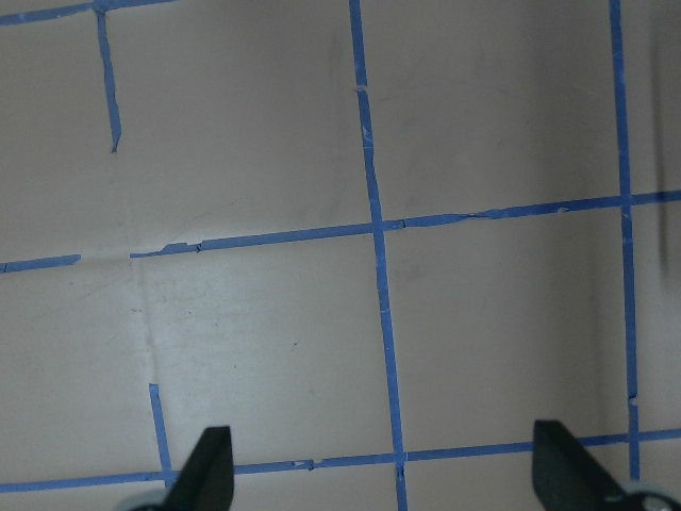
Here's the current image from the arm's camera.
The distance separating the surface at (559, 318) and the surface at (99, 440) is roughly 19.4 in.
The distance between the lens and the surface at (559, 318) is 19.2 in.
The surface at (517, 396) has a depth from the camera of 19.7 in.
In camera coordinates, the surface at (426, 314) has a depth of 19.4 in.
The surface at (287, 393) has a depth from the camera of 20.1 in.
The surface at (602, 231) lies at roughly 18.8 in from the camera.
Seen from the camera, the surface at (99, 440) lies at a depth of 20.7 in.
